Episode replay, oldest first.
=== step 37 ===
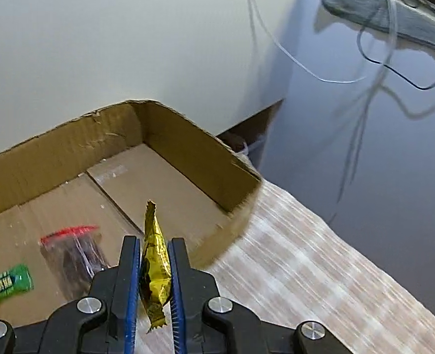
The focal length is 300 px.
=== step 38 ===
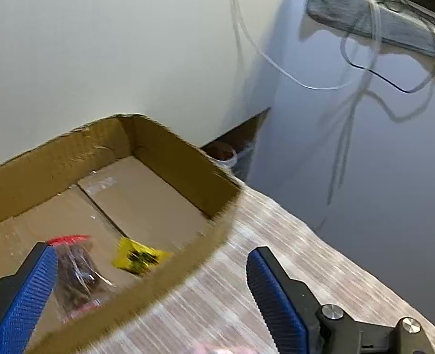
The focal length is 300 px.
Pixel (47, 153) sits 26.5 centimetres from the camera.
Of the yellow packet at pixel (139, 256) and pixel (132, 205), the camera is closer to the yellow packet at pixel (139, 256).
